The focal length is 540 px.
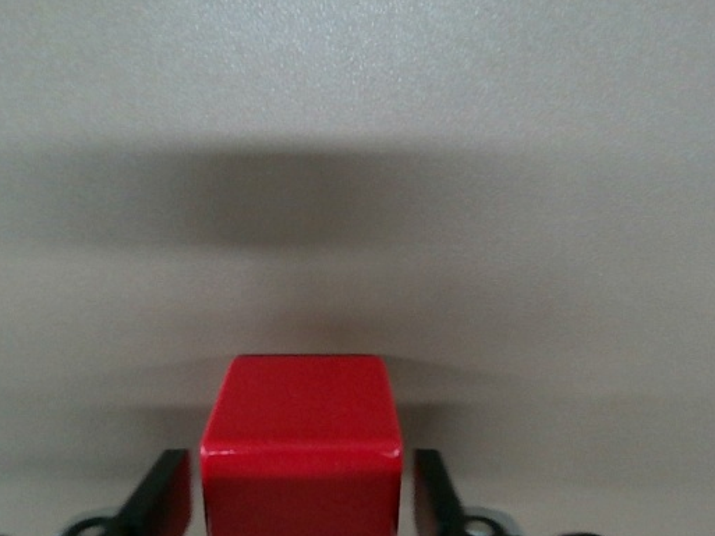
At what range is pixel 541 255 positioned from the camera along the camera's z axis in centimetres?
16.5

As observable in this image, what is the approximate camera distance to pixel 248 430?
132mm

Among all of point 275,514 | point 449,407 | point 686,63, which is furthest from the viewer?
point 449,407

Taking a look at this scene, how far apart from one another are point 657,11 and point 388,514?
149 millimetres

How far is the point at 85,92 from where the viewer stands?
0.142 m

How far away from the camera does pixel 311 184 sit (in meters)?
0.154

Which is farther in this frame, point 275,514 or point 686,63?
point 686,63

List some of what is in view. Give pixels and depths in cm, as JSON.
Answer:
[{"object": "red block", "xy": [300, 419], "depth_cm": 13.8}]

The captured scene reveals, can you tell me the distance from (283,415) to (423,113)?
90mm

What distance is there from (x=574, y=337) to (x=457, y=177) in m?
0.065

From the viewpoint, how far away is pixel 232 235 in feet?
0.514

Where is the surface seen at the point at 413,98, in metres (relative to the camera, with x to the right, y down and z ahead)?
(0.015, -0.047, 0.149)

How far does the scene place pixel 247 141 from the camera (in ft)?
0.488

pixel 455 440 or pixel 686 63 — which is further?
pixel 455 440

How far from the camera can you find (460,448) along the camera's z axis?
184 mm

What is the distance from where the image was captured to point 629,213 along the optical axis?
163 millimetres

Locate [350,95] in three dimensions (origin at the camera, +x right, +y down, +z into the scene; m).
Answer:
(-0.002, -0.047, 0.147)

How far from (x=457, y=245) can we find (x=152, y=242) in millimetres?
90
